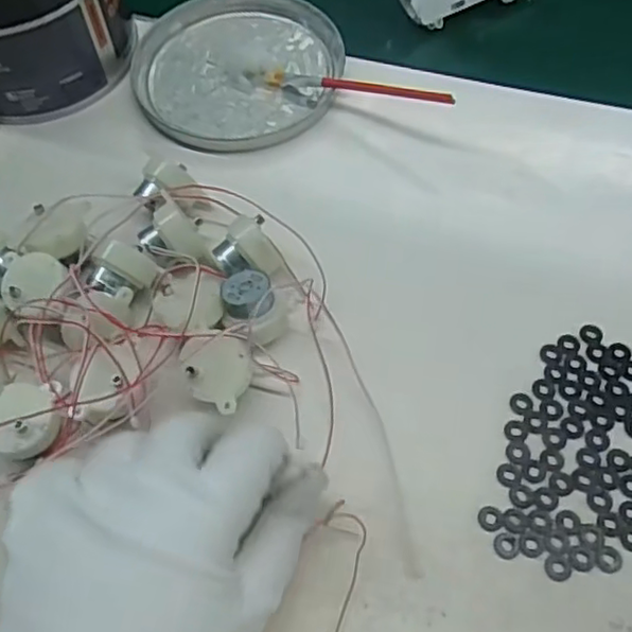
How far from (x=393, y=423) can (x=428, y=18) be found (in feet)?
0.908

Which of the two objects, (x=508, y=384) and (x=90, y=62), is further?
(x=90, y=62)

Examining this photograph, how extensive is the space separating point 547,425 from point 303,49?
0.918 ft

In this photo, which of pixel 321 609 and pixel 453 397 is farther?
pixel 453 397

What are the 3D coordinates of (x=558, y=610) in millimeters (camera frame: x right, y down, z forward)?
(97, 117, 266)

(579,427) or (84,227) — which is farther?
(84,227)

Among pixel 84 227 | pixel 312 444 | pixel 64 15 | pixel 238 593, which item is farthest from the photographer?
pixel 64 15

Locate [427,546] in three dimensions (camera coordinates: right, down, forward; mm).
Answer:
(47, 97, 279)

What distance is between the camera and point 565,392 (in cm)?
31.4

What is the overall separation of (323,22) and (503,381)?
0.863 feet

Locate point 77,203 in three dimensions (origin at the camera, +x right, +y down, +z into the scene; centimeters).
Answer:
(-12.3, -5.8, 34.5)

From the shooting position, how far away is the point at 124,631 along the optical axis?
0.204 meters

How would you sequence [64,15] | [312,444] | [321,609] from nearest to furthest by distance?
[321,609] → [312,444] → [64,15]

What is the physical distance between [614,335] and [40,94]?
1.135 ft

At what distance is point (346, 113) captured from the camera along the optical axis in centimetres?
40.9

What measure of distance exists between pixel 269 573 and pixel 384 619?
57 millimetres

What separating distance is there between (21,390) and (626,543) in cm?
26.7

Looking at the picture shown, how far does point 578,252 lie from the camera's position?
1.165ft

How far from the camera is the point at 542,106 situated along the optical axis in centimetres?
40.5

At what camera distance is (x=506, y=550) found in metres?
0.278

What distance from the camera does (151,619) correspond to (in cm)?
20.8

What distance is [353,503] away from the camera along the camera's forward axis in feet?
0.953

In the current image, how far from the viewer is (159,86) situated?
424 millimetres
